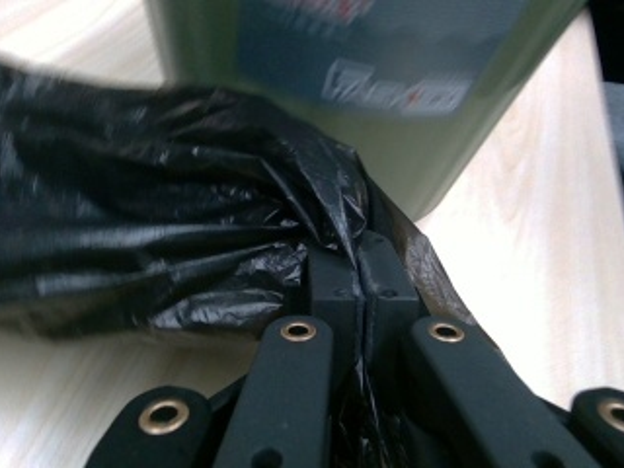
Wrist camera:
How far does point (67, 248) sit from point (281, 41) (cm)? 8.0 cm.
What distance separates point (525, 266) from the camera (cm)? 21.2 cm.
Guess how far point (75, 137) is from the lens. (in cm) 10.3 cm.
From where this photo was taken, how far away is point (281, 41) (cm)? 12.2 cm.
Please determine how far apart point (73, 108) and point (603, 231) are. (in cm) 25.8 cm.
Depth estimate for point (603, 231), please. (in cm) 23.4 cm.
